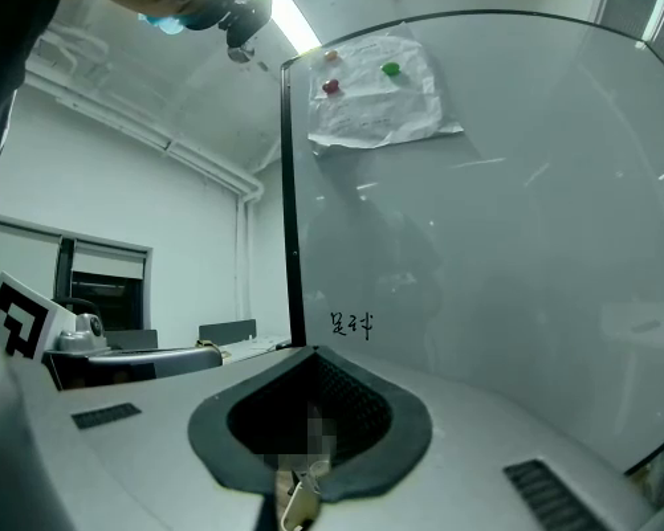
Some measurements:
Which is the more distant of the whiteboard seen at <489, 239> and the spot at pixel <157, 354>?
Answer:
whiteboard seen at <489, 239>
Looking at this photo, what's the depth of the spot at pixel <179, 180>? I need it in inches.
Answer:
74.5
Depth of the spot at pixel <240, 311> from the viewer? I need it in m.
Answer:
2.542
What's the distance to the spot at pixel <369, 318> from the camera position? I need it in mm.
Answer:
211
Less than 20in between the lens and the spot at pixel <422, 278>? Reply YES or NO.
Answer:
YES.
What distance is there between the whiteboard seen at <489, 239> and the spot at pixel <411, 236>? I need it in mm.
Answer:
82
